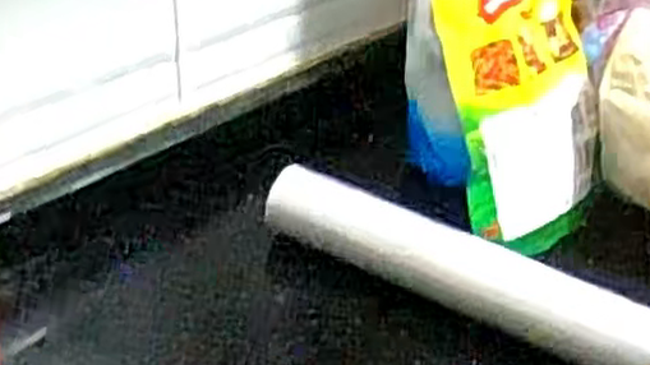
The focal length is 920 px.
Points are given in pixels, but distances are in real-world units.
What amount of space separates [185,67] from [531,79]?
24.5 cm

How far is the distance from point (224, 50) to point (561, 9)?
9.42 inches

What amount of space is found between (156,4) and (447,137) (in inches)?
8.41

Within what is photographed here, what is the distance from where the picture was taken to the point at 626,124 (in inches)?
22.43

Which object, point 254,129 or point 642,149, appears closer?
point 642,149

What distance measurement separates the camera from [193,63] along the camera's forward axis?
2.169 ft

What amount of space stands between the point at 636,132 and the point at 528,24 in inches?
3.81

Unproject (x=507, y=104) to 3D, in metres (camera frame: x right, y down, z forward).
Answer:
(0.117, -0.050, 0.581)

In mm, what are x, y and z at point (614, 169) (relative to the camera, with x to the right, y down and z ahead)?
(191, -9, 593)

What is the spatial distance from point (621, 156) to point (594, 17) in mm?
181

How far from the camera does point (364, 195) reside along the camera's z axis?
23.26 inches

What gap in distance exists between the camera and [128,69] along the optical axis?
0.616 metres

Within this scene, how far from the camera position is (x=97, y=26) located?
1.918ft

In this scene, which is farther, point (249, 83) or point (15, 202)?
point (249, 83)

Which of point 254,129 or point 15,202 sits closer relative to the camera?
point 15,202

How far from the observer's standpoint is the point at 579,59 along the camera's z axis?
2.013 ft

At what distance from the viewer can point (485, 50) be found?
1.828ft

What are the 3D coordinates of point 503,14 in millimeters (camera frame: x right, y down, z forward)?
(111, -104, 563)

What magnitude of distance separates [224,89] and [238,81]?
1.3cm

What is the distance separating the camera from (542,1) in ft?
1.974

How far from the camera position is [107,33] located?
0.593m
